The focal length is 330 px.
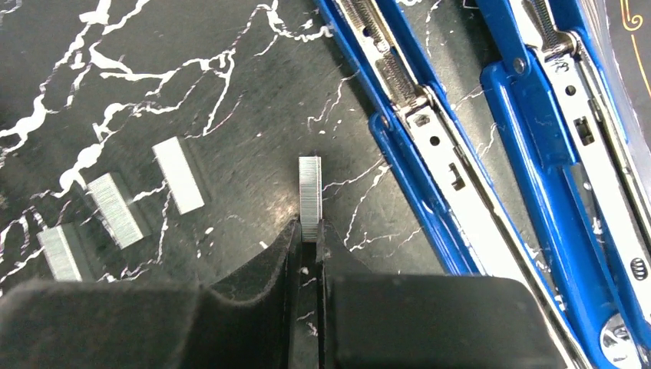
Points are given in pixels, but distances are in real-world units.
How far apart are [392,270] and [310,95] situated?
0.090m

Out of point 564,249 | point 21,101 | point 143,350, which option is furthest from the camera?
point 21,101

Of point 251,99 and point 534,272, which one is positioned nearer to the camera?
point 534,272

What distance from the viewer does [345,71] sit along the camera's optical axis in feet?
0.491

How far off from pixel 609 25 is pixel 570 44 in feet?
0.082

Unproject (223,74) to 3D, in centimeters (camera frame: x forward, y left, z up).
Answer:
(15.4, 4.8, 5.3)

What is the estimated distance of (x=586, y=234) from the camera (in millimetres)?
131

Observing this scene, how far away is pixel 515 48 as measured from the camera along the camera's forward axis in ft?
0.403

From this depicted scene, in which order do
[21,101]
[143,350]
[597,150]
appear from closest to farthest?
[143,350] → [597,150] → [21,101]

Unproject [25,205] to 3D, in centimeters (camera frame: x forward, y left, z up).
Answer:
(16.8, 15.4, -0.9)

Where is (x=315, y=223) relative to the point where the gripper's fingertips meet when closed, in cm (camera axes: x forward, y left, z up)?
(0.2, -0.3, 0.2)

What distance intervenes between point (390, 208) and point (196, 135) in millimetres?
97

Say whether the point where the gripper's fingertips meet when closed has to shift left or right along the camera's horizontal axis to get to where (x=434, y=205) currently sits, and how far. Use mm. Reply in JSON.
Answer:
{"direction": "right", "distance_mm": 53}

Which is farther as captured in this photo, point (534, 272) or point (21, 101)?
point (21, 101)

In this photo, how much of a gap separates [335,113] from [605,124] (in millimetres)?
103

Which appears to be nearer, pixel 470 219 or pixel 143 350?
pixel 143 350

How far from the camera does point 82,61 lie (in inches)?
6.25

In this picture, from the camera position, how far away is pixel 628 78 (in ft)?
0.427

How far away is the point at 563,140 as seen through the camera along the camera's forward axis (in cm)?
11.9

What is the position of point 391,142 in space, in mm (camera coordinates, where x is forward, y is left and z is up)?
(143, -28, 19)

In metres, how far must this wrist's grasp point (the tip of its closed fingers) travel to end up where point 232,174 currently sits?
0.045

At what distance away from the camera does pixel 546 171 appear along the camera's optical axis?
0.136 m

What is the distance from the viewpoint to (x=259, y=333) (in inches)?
2.26

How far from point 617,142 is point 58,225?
0.250 meters

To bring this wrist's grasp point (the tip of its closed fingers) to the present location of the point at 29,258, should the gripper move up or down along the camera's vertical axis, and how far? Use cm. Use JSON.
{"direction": "down", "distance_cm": 1.9}

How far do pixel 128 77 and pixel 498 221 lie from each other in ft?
0.575

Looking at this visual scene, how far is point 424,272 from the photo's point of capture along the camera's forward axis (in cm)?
15.5
